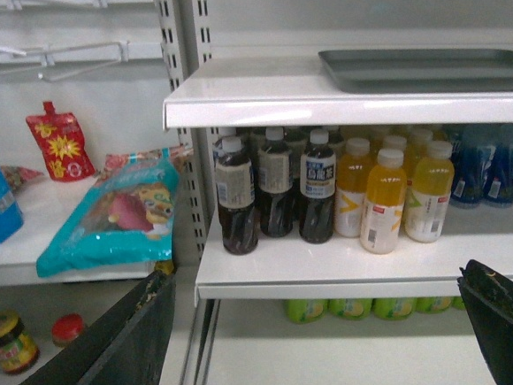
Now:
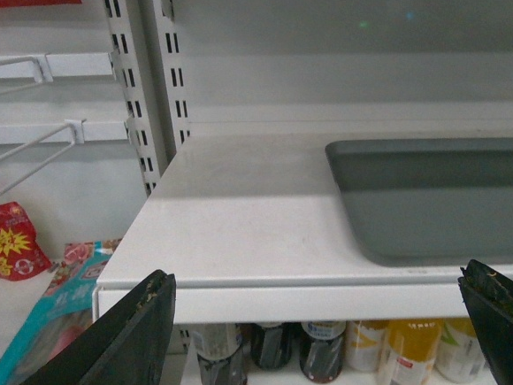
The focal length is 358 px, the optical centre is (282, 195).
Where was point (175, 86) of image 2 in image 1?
[201, 15]
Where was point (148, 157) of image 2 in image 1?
[176, 78]
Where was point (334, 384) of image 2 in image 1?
[327, 244]
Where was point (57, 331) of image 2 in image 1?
[111, 197]
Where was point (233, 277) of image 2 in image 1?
[254, 98]
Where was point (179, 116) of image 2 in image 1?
[203, 41]
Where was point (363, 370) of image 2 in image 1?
[348, 235]
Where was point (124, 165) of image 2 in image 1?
[157, 84]
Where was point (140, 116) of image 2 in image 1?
[171, 42]
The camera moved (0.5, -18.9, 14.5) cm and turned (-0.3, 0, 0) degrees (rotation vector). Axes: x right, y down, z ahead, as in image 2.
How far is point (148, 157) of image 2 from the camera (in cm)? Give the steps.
In image 1: (176, 78)
Lens distortion: small
With the camera's turn undone = (176, 78) rotated by (0.3, 0, 0) degrees = (176, 76)
Parallax in y = 76 − 157 = -81 px
Pixels from centre = 76 − 195 = -119 px
Depth = (focal length × move down − pixels from centre × move ahead) / parallax = (358 × (-18.9) − (-119) × 14.5) / (-81) = (-6766.2 − (-1725.5)) / (-81) = -5040.7 / (-81) = 62.2 cm
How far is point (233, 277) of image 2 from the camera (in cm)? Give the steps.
In image 1: (254, 98)
Lens distortion: small
With the camera's turn undone = (254, 98) rotated by (0.3, 0, 0) degrees = (254, 96)
Parallax in y = 96 − 277 = -181 px
Pixels from centre = 96 − 195 = -99 px
Depth = (focal length × move down − pixels from centre × move ahead) / parallax = (358 × (-18.9) − (-99) × 14.5) / (-181) = (-6766.2 − (-1435.5)) / (-181) = -5330.7 / (-181) = 29.5 cm
